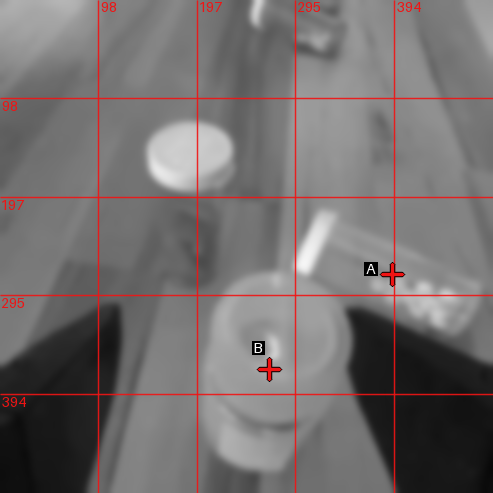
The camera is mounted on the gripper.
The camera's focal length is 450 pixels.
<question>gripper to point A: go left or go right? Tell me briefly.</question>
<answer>Right, judging by the image.</answer>
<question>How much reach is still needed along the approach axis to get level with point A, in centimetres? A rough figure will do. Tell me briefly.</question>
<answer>Approx. 6 cm.</answer>
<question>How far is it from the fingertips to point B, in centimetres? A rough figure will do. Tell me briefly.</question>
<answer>Around 2 cm, I'd say.</answer>
